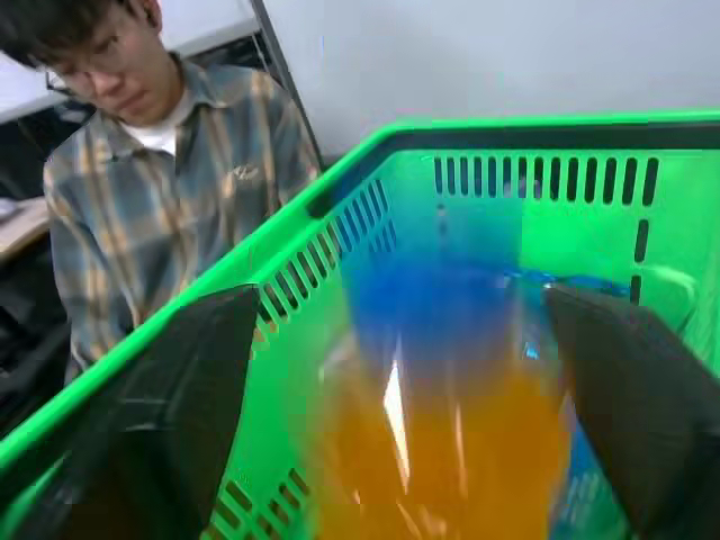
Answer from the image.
Q: Depth to the spot at x=135, y=296, please.
A: About 74.6 centimetres
Q: Compare the depth of the spot at x=406, y=137 and the spot at x=263, y=234; which is closer to the camera?
A: The spot at x=263, y=234
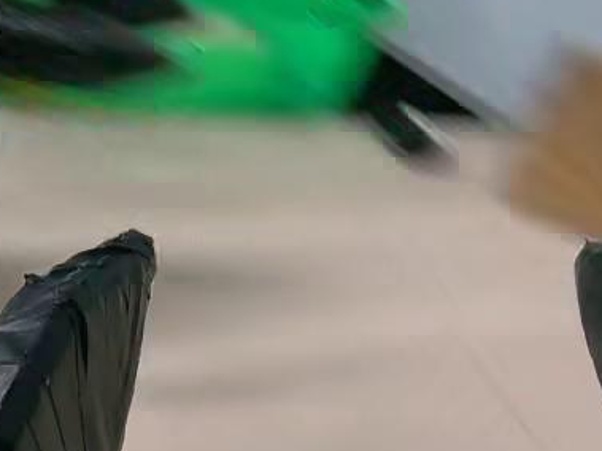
Q: Depth to the spot at x=75, y=291, please.
A: About 7.6 centimetres
Q: Compare the depth of the spot at x=56, y=332 and the spot at x=601, y=289; which is closer to the camera?
A: The spot at x=56, y=332
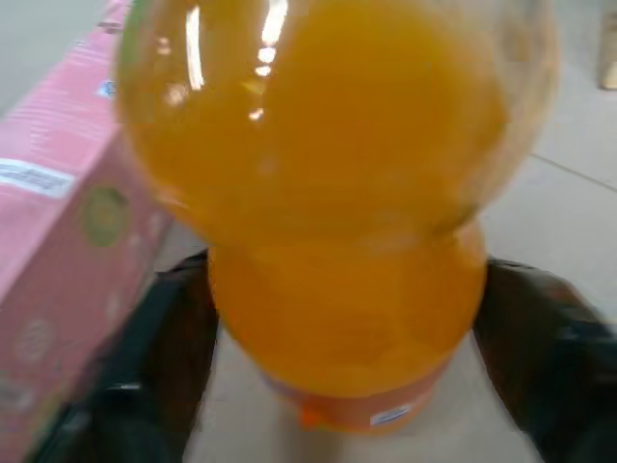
Q: Depth to the spot at x=25, y=181, please.
A: About 11.6 centimetres
Q: Compare the depth of the spot at x=184, y=295 and the spot at x=70, y=201; which is closer to the camera?
A: The spot at x=184, y=295
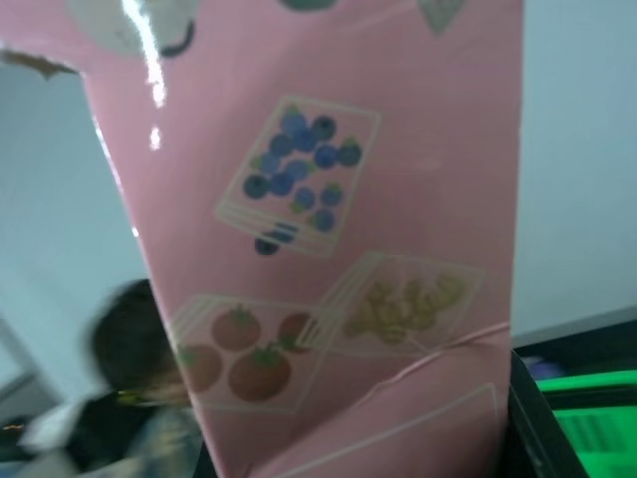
Q: Depth to the spot at x=212, y=205, please.
A: About 6.2 centimetres
